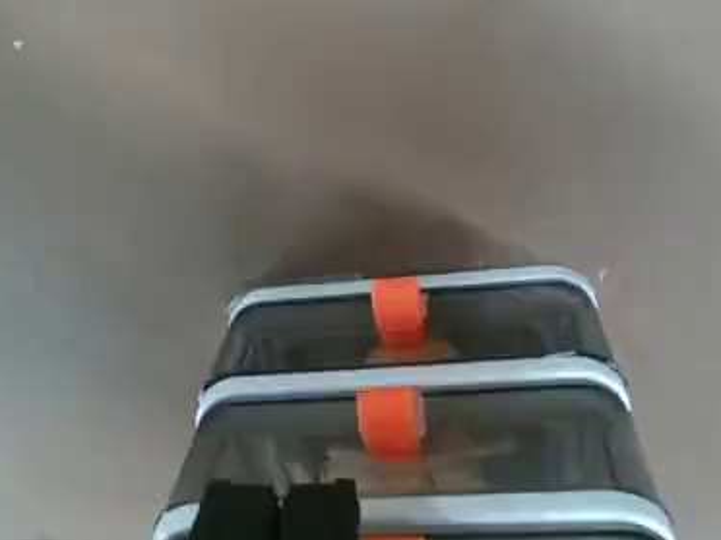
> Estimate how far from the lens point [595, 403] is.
20.8 cm
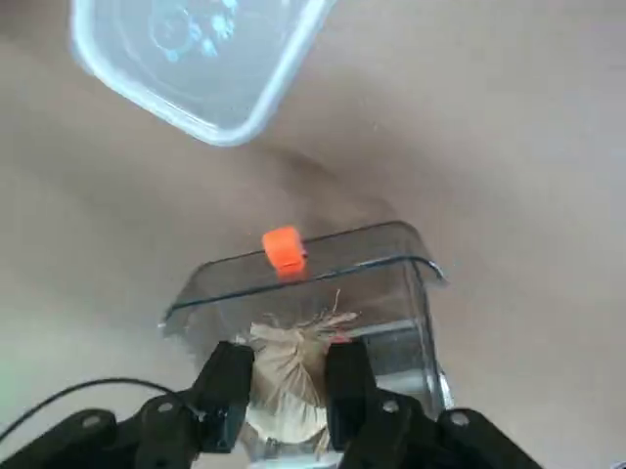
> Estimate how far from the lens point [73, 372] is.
33.7 cm
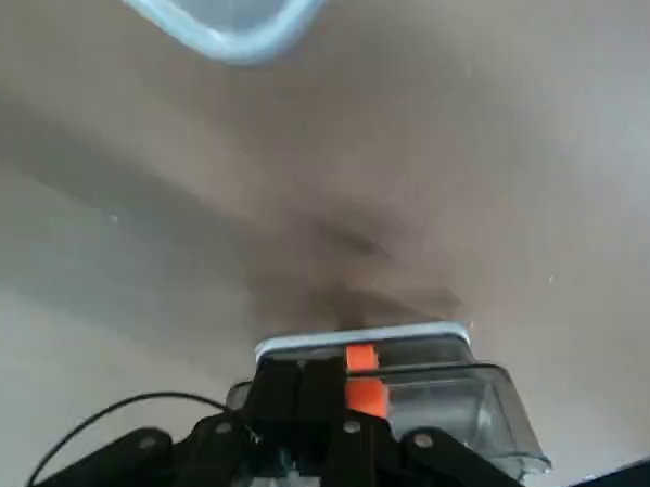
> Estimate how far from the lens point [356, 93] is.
16.5 cm
